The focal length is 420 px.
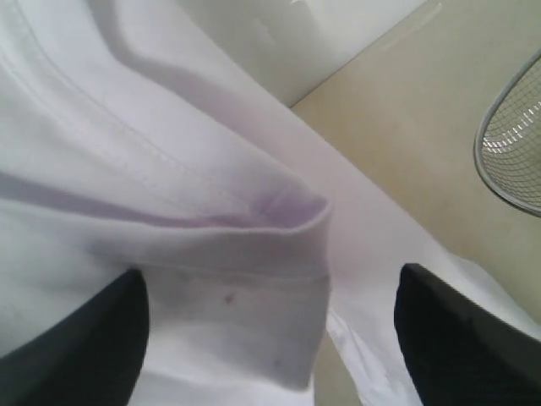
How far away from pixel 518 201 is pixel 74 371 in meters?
0.314

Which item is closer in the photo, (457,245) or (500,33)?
(457,245)

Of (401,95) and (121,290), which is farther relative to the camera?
(401,95)

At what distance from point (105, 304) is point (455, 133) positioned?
475 millimetres

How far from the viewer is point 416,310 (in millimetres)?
104

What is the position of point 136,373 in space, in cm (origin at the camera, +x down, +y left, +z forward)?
(4.9, 3.5, 11.0)

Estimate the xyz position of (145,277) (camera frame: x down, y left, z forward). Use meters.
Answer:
(0.030, 0.039, 0.134)

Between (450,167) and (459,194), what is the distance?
43mm

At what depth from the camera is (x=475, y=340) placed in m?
0.078

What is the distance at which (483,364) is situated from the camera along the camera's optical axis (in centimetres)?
7.5

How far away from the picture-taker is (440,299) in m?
0.094

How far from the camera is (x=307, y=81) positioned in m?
0.807

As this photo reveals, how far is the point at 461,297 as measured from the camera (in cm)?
9.4

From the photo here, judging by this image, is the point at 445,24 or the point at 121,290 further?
the point at 445,24

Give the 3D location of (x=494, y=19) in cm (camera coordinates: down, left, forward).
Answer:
(-23.1, -31.5, 58.6)

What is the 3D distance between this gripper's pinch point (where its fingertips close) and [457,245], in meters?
0.319

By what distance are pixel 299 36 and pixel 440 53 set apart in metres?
0.247

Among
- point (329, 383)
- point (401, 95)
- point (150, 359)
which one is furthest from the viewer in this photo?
point (401, 95)

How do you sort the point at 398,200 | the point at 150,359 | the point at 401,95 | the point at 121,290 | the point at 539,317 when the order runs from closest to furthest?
the point at 121,290, the point at 150,359, the point at 539,317, the point at 398,200, the point at 401,95

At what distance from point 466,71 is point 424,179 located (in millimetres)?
184

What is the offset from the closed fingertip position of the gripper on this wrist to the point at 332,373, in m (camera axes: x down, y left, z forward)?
(0.137, -0.056, 0.261)

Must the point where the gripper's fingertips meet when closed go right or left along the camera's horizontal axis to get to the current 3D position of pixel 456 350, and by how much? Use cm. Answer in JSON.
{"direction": "right", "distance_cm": 3.6}

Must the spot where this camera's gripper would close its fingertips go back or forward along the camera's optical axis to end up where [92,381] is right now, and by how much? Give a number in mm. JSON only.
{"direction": "back", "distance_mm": 34}

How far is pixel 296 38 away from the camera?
746 millimetres

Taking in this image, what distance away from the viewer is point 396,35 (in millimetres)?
745

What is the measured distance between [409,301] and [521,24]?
1.879 feet

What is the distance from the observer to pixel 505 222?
0.372 metres
